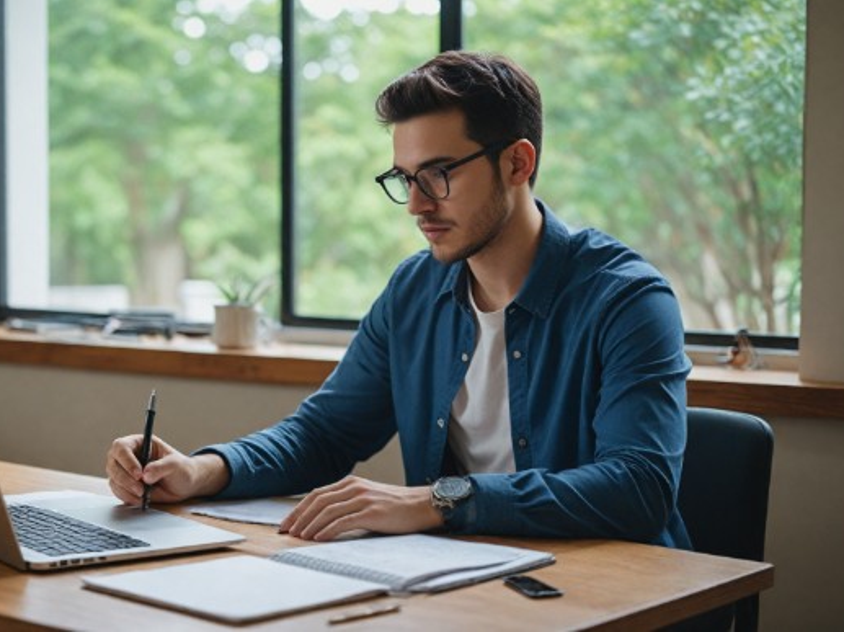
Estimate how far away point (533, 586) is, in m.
1.581
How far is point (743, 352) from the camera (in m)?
2.850
